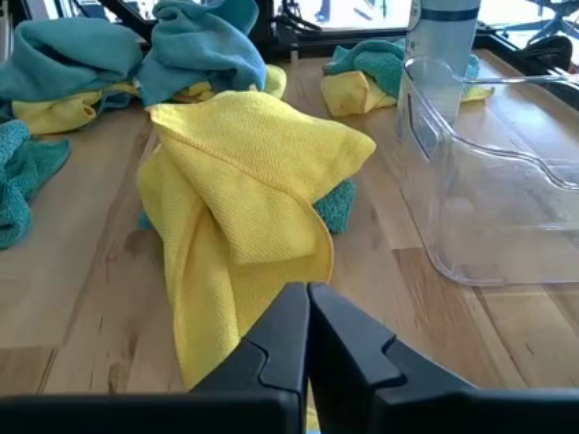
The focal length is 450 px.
Which sits further from the lens, pixel (177, 253) or pixel (129, 103)?
Pixel (129, 103)

depth check: pixel (32, 260) beyond pixel (281, 170)? Reply YES or NO.
YES

What depth would a depth sensor at the camera report for pixel (327, 96) in inches?
21.8 inches

In this picture, how far from the camera is pixel (574, 196) in inches?
15.4 inches

how far apart pixel (129, 103) and pixel (327, 96)
I need it in inches.
10.0 inches

What's the range from the camera to pixel (464, 377) in inches?
9.9 inches

What's the as-the-crow-flies distance from pixel (177, 253) to pixel (574, 196) in inches?
13.4 inches

